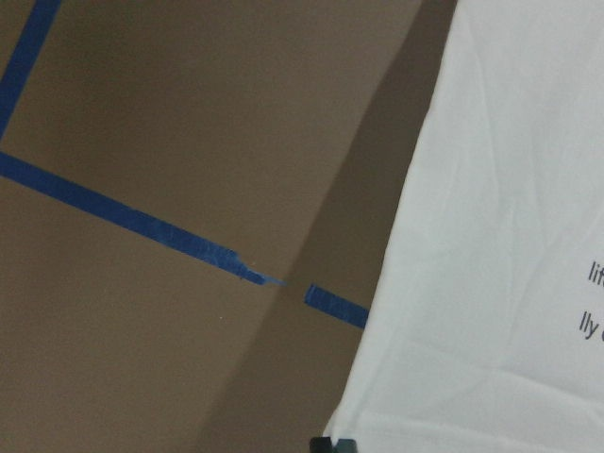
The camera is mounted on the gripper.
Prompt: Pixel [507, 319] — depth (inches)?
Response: 8 inches.

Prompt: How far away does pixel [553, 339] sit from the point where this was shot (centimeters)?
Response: Close to 22 centimeters.

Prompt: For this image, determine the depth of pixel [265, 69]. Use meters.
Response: 0.20 meters or so.

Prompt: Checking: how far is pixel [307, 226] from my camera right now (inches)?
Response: About 8 inches from the camera.

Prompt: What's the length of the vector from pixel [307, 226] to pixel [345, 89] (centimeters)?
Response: Around 7 centimeters.

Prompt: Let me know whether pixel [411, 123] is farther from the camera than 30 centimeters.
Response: No

